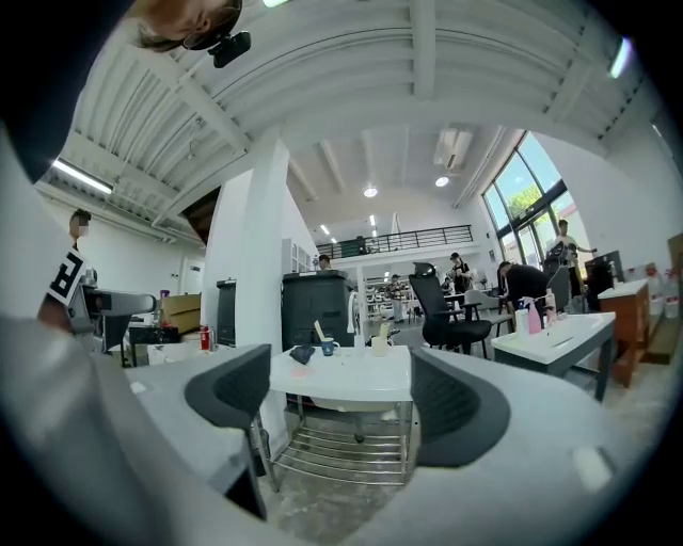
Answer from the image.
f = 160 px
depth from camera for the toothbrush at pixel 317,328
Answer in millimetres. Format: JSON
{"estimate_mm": 883}

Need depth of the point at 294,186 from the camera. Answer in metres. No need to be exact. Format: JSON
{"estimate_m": 5.71}

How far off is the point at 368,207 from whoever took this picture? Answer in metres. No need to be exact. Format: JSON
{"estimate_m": 6.13}

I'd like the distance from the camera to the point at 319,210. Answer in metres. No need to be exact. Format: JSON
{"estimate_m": 6.56}

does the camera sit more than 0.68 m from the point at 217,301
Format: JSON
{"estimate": true}

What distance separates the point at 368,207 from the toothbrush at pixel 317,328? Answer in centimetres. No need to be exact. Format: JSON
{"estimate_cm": 611}

